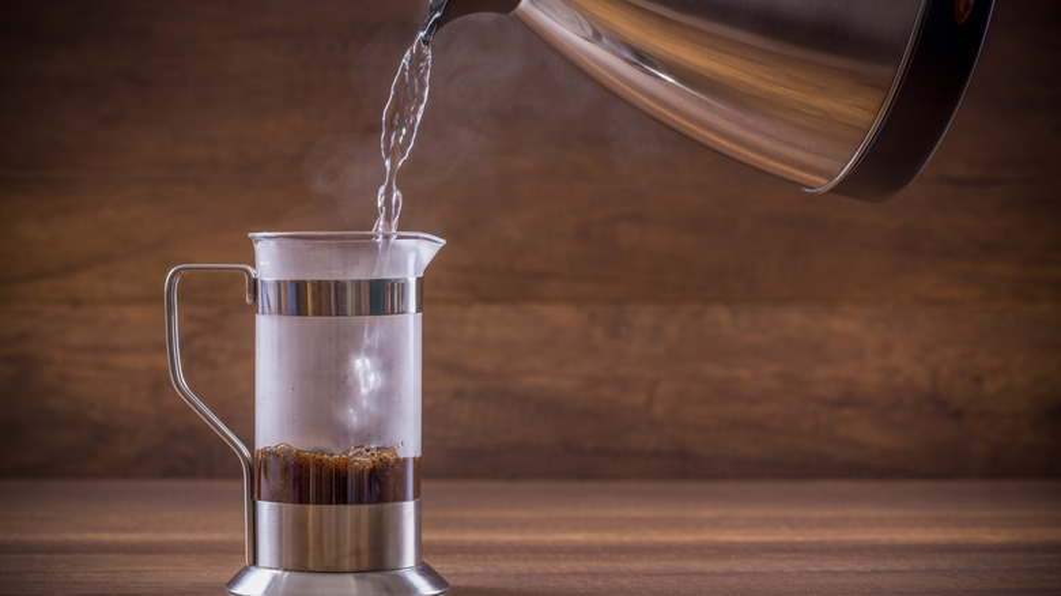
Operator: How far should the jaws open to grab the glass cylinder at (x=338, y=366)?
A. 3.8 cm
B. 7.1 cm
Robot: B. 7.1 cm
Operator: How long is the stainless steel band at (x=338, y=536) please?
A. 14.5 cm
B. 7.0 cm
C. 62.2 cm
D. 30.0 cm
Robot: B. 7.0 cm
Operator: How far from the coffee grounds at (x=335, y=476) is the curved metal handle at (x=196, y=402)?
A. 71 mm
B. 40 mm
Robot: A. 71 mm
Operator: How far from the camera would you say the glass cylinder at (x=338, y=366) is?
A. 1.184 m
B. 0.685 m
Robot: B. 0.685 m
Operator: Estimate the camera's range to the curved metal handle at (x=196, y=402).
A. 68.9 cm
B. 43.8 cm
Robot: A. 68.9 cm
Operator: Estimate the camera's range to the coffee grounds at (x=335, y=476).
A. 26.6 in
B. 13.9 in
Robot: A. 26.6 in
